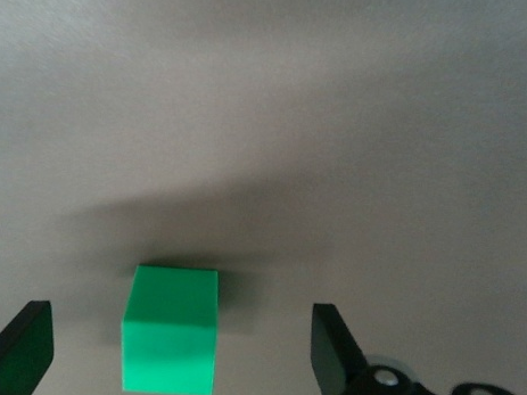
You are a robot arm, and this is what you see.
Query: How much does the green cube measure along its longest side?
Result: 4.5 cm
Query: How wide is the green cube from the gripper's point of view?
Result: 3.2 cm
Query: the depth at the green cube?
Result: 15.3 cm
